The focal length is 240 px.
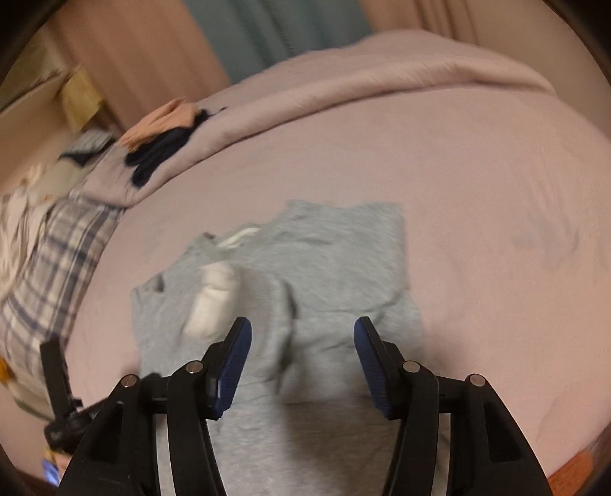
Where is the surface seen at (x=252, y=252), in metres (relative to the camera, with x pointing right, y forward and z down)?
(-0.062, 0.273, -0.013)

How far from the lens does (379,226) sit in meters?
0.20

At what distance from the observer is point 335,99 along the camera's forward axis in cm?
45.2

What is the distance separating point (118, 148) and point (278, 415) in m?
1.14

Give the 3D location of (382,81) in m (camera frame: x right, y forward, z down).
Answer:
(0.177, 0.403, -0.420)

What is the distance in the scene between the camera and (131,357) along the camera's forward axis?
0.27 meters

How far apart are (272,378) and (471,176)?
0.31m

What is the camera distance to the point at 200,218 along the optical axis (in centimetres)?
39.9

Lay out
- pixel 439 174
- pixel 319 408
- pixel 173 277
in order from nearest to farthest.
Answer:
pixel 319 408 < pixel 439 174 < pixel 173 277

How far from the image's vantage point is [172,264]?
1.115 ft

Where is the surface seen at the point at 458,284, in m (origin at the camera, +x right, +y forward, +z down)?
(0.130, 0.169, 0.018)

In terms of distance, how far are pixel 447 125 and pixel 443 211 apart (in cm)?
21.3

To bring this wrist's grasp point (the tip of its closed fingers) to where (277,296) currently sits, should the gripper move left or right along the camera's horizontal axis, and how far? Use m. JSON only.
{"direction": "left", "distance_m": 0.025}

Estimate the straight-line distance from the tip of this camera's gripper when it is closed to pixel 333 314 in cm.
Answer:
6.4

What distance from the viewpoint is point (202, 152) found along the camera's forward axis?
57.4 centimetres

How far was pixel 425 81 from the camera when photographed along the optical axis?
0.39 metres

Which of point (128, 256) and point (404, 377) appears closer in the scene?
point (404, 377)

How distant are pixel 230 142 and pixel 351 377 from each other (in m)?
0.62

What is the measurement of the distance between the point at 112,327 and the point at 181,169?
49.4 cm

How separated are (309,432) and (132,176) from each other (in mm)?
857

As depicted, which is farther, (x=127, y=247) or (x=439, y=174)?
(x=127, y=247)

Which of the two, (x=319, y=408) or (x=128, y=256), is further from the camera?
(x=128, y=256)

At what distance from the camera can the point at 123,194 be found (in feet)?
2.09

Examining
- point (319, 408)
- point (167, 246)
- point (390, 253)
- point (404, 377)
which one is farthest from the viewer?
point (167, 246)

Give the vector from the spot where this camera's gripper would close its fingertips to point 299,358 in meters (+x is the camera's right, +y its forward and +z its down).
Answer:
(-0.006, 0.052, 0.041)

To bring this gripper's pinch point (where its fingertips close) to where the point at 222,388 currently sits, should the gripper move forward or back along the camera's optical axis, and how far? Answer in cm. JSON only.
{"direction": "back", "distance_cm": 5.9}

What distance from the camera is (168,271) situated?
33.2 centimetres
